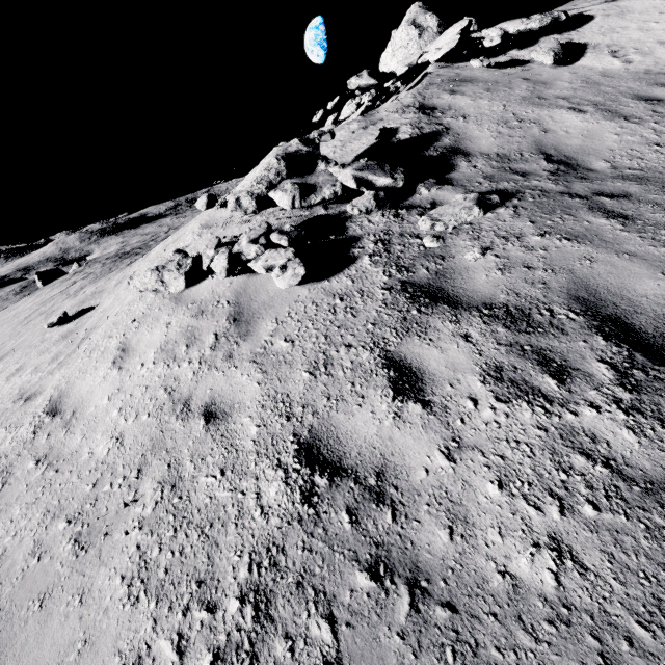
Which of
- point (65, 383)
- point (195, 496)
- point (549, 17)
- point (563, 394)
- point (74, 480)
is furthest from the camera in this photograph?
point (549, 17)

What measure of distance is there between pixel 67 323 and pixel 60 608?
814cm

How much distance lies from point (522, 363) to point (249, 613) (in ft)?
9.16

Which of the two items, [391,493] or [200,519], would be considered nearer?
[391,493]

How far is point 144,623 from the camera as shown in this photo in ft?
7.38

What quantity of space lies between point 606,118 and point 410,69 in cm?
737

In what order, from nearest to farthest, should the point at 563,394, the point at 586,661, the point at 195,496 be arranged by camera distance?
1. the point at 586,661
2. the point at 563,394
3. the point at 195,496

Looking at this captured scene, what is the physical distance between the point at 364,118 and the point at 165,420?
937 centimetres

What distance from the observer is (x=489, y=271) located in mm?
3830

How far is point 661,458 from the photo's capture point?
2.19 m

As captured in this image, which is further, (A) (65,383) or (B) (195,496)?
(A) (65,383)

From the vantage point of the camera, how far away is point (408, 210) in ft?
17.3

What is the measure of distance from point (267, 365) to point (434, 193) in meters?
3.95

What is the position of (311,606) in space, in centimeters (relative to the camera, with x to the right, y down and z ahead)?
(-13, 170, 207)

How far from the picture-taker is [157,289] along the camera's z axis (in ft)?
18.4

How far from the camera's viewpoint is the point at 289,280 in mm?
4379

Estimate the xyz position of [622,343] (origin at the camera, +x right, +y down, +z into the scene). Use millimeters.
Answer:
(2457, 92, 2812)

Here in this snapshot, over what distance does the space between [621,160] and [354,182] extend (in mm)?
4229

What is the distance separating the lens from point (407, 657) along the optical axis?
1.80 metres

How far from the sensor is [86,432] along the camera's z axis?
3.99 metres

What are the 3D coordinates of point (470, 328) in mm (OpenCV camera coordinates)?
(1380, -36, 3334)

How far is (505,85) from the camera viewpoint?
820 cm

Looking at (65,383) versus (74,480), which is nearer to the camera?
(74,480)
